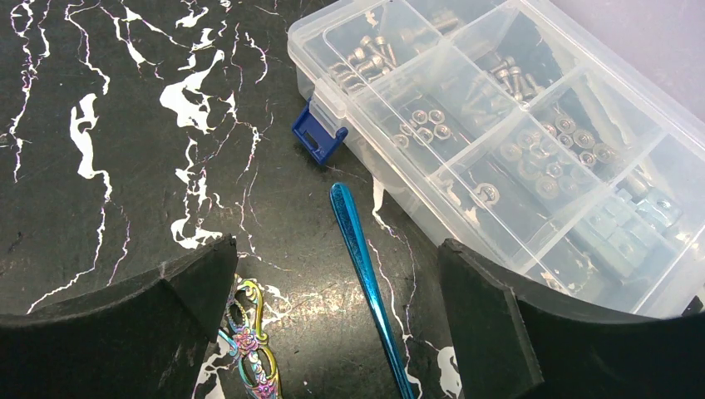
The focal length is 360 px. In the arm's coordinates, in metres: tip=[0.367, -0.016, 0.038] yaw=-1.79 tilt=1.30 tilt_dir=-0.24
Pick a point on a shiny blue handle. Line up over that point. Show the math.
Shiny blue handle: pixel (366, 266)
Going straight down, the gripper lands at: (331, 263)
Gap right in the image ~ 0.017 m
Gap up in the image ~ -0.001 m
Image right, in the arm's axes = (cos(yaw), sin(yaw)) = (cos(-1.79), sin(-1.79)) = (-0.217, -0.976)
Image up, in the arm's axes = (-sin(yaw), cos(yaw)) = (0.976, -0.217)
Move = gap right * image right + gap up * image up = 0.017 * (-0.217, -0.976) + (-0.001) * (0.976, -0.217) = (-0.005, -0.016) m
Target = tip + move = (0.367, -0.016) + (-0.005, -0.016) = (0.362, -0.032) m
Distance to move = sqrt((-0.005)**2 + (-0.016)**2) = 0.017 m
Lined up already (within 0.02 m)? 0.017 < 0.02, so yes
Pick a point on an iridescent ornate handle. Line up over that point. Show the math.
Iridescent ornate handle: pixel (249, 341)
Going straight down, the gripper lands at: (331, 263)
Gap right in the image ~ -0.035 m
Gap up in the image ~ -0.035 m
Image right, in the arm's axes = (cos(yaw), sin(yaw)) = (cos(-1.79), sin(-1.79)) = (-0.217, -0.976)
Image up, in the arm's axes = (-sin(yaw), cos(yaw)) = (0.976, -0.217)
Move = gap right * image right + gap up * image up = -0.035 * (-0.217, -0.976) + (-0.035) * (0.976, -0.217) = (-0.027, 0.042) m
Target = tip + move = (0.367, -0.016) + (-0.027, 0.042) = (0.340, 0.026) m
Distance to move = sqrt((-0.027)**2 + 0.042**2) = 0.050 m
Lined up already (within 0.02 m)? 0.050 >= 0.02, so no
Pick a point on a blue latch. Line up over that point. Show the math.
Blue latch: pixel (319, 133)
Going straight down, the gripper lands at: (331, 263)
Gap right in the image ~ -0.008 m
Gap up in the image ~ 0.062 m
Image right, in the arm's axes = (cos(yaw), sin(yaw)) = (cos(-1.79), sin(-1.79)) = (-0.217, -0.976)
Image up, in the arm's axes = (-sin(yaw), cos(yaw)) = (0.976, -0.217)
Move = gap right * image right + gap up * image up = -0.008 * (-0.217, -0.976) + 0.062 * (0.976, -0.217) = (0.062, -0.006) m
Target = tip + move = (0.367, -0.016) + (0.062, -0.006) = (0.429, -0.022) m
Distance to move = sqrt(0.062**2 + (-0.006)**2) = 0.062 m
Lined up already (within 0.02 m)? 0.062 >= 0.02, so no
